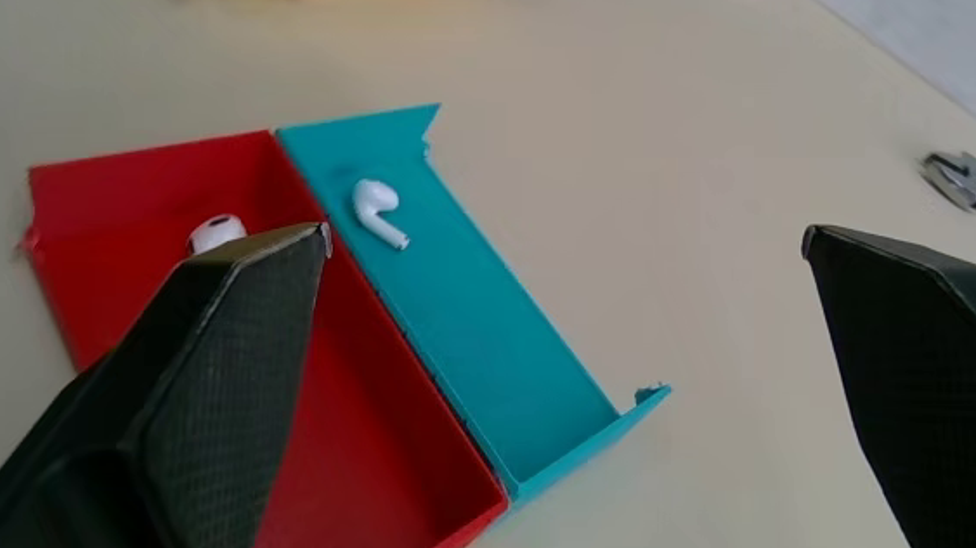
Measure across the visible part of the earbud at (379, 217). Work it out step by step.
True size ~ 2.6 cm
Opposite edges: (370, 179), (385, 241)
Apparent size = sqrt((385 - 370)**2 + (241 - 179)**2) = 64 px
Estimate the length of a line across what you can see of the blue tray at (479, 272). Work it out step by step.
True size ~ 15.5 cm
Opposite edges: (377, 115), (596, 452)
Apparent size = sqrt((596 - 377)**2 + (452 - 115)**2) = 402 px
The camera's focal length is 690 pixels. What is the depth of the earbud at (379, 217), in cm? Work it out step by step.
Distance = focal length * true size / apparent size = 690 * 2.6 / 64 = 28.0 cm
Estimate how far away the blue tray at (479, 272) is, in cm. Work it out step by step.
Distance = focal length * true size / apparent size = 690 * 15.5 / 402 = 26.6 cm
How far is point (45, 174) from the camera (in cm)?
20.1
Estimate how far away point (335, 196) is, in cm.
26.5
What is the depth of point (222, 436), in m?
0.07
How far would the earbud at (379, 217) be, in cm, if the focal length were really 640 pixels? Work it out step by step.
Distance = focal length * true size / apparent size = 640 * 2.6 / 64 = 26.0 cm
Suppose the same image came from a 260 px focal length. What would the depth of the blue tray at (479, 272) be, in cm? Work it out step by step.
Distance = focal length * true size / apparent size = 260 * 15.5 / 402 = 10.0 cm
